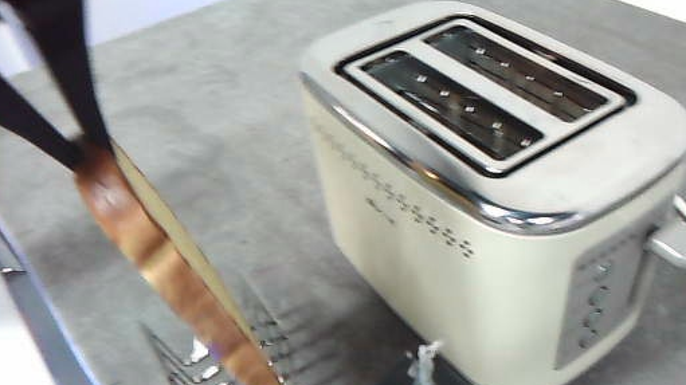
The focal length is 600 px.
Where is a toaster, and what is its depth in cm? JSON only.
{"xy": [502, 172], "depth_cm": 31.2}
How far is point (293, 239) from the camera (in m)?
0.541
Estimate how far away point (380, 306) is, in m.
0.483
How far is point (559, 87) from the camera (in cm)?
38.1
